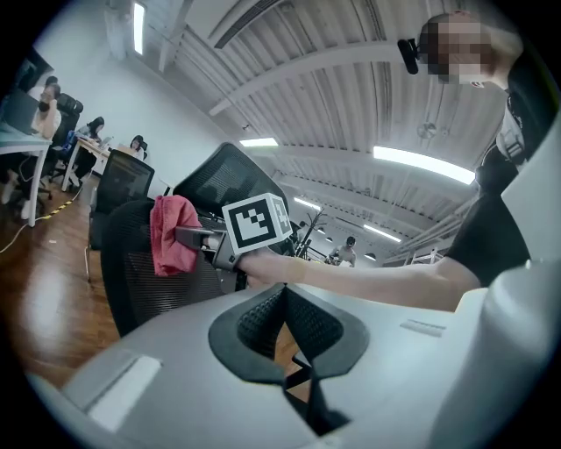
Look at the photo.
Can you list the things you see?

I can see office chairs, a reddish cloth, a gripper with a black-and-white marker, a person's arm, desks, several people, a wooden floor and ceiling lights.

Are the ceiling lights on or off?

The ceiling lights are on.

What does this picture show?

It shows a fisheye view of an office where a person is using a hand-held gripper with a square marker to hold a reddish cloth by a black mesh chair, with people sitting at desks in the background.

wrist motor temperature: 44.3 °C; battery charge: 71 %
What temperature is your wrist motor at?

44.3 °C

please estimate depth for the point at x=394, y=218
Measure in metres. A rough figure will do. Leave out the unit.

2.6

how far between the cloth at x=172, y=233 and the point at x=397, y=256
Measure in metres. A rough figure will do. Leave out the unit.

5.6

